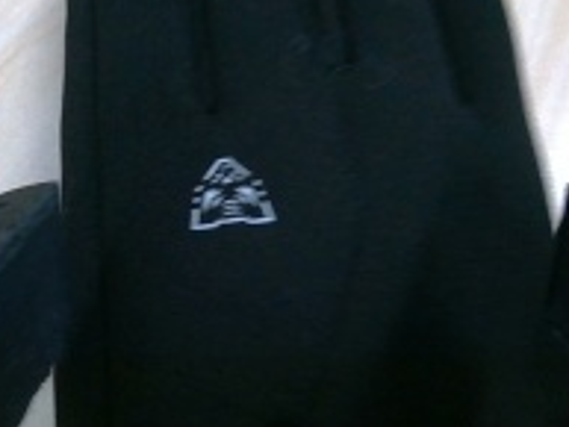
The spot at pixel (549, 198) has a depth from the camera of 15 cm.
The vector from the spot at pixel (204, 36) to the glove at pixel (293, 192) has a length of 5 cm.
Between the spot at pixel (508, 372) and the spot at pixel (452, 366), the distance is 1 cm.
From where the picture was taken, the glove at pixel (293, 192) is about 14 cm away.
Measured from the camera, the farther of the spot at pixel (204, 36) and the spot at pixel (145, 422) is the spot at pixel (204, 36).
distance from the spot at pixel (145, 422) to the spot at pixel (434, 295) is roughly 6 cm
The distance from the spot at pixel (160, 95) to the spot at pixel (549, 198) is 9 cm.
